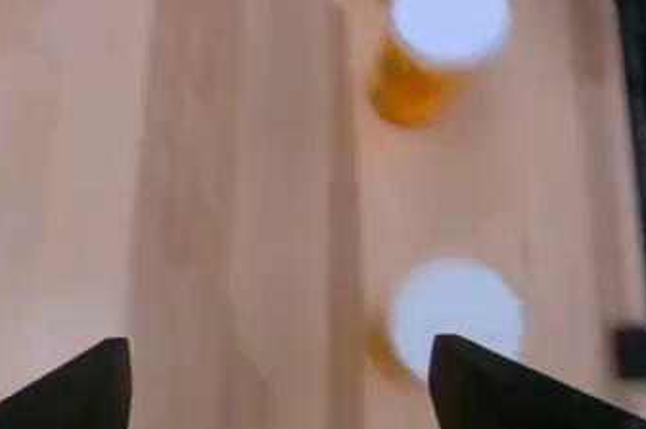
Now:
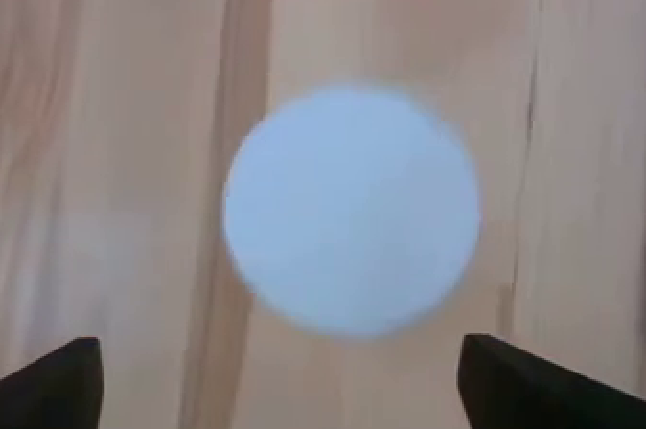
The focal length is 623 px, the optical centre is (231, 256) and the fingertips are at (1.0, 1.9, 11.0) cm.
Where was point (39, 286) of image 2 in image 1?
[221, 363]
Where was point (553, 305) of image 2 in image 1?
[550, 362]
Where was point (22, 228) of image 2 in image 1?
[206, 327]
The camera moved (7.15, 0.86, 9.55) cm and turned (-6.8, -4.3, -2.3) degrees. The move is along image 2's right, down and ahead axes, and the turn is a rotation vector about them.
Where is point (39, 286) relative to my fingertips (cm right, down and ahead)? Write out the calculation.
In image 1: (221, 363)
Lens distortion: small
Corrected for the turn = (221, 363) rotated by (6.8, 4.3, 2.3) degrees = (265, 289)
Parallax in x = 265 − 39 = 226 px
Pixels from centre = 265 − 231 = 34 px
Depth = (focal length × move right − pixels from centre × move ahead) / parallax = (623 × 7.15 − 34 × 9.55) / 226 = (4454.45 − 324.7) / 226 = 4129.75 / 226 = 18.3 cm
Right of the camera = (x − centre x) × depth / focal length = (39 − 231) × 18.3 / 623 = -5.6 cm
Down from the camera = (y − centre y) × depth / focal length = (286 − 256) × 18.3 / 623 = 0.9 cm
Offset = (right, down, depth) − fingertips = (-5.6, 0.9, 18.3) − (1.0, 1.9, 11.0) = (-6.6, -1.0, 7.3) cm
Between the fingers? no
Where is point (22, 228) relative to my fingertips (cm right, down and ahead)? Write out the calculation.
In image 1: (206, 327)
Lens distortion: small
Corrected for the turn = (206, 327) rotated by (6.8, 4.3, 2.3) degrees = (251, 253)
Parallax in x = 251 − 22 = 229 px
Pixels from centre = 251 − 231 = 20 px
Depth = (focal length × move right − pixels from centre × move ahead) / parallax = (623 × 7.15 − 20 × 9.55) / 229 = (4454.45 − 191) / 229 = 4263.45 / 229 = 18.6 cm
Right of the camera = (x − centre x) × depth / focal length = (22 − 231) × 18.6 / 623 = -6.2 cm
Down from the camera = (y − centre y) × depth / focal length = (228 − 256) × 18.6 / 623 = -0.8 cm
Offset = (right, down, depth) − fingertips = (-6.2, -0.8, 18.6) − (1.0, 1.9, 11.0) = (-7.2, -2.7, 7.6) cm
Between the fingers? no
